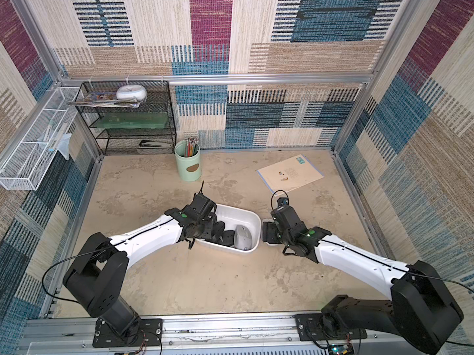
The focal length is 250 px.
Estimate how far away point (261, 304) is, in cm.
80.0
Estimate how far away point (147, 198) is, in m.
1.059
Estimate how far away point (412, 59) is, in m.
0.799
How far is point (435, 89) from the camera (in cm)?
71.7
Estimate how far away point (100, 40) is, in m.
0.847
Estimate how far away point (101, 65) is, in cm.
92.2
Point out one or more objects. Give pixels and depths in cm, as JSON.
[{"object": "black computer mouse", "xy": [226, 238], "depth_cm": 91.3}, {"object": "grey computer mouse", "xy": [243, 238], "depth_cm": 88.9}, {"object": "green pad on shelf", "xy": [108, 120], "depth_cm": 100.7}, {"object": "beige notebook", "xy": [281, 177], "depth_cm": 112.2}, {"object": "white round device on shelf", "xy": [128, 92], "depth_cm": 90.9}, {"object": "black wire shelf rack", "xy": [130, 117], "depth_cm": 109.6}]
